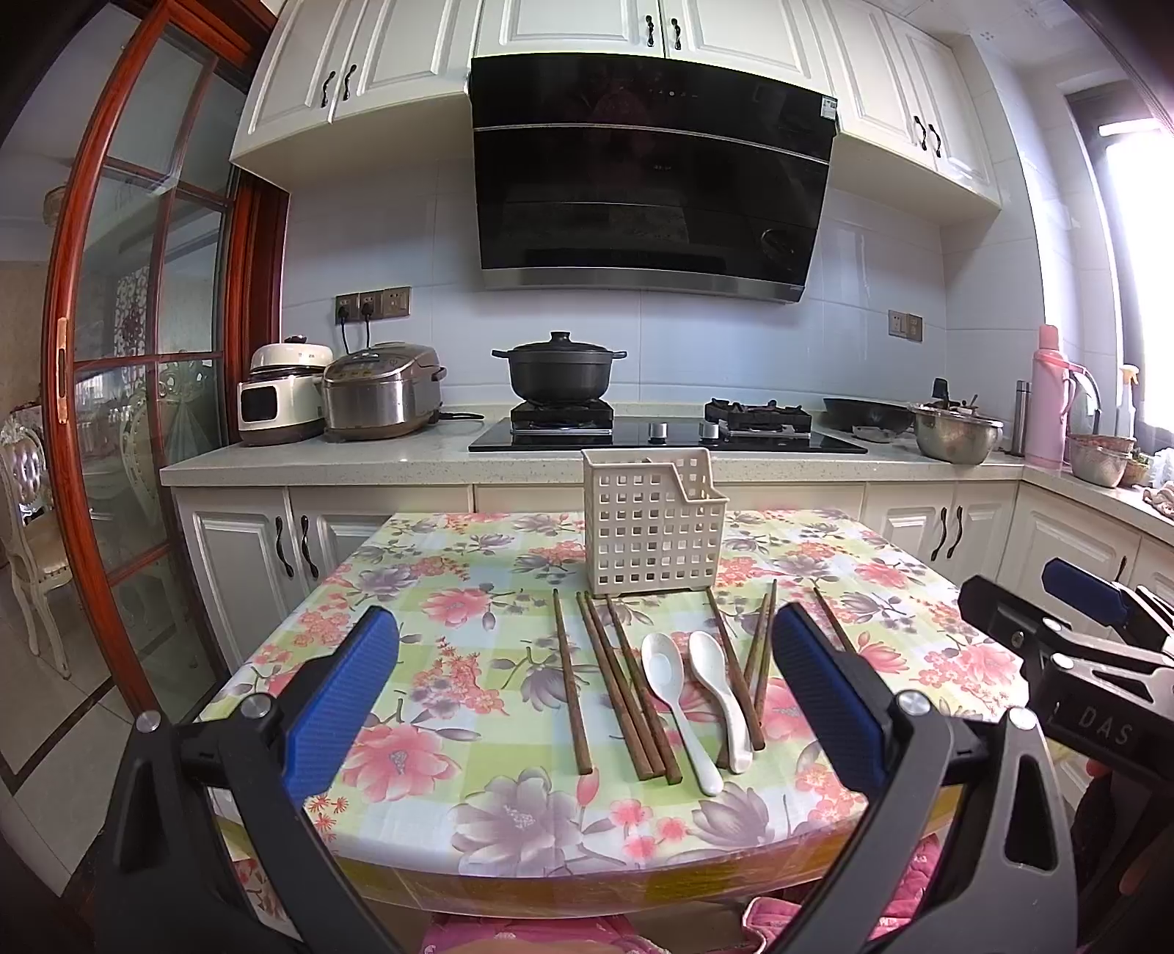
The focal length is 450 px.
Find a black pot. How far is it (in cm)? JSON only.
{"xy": [560, 369], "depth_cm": 90.5}
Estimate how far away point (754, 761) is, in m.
0.25
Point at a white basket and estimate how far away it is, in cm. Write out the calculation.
Pixel: (654, 505)
Endpoints: (585, 523), (724, 519)
Span in pixels = √((724 - 585)² + (523 - 519)²) = 139 px
Actual span ≈ 14.8 cm
Distance from the camera = focal length × actual span / span in pixels = 450 × 14.8 / 139 = 47.9 cm
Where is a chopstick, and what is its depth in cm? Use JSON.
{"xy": [662, 750], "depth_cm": 26.3}
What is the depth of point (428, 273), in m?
1.18
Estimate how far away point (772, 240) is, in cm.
102.0
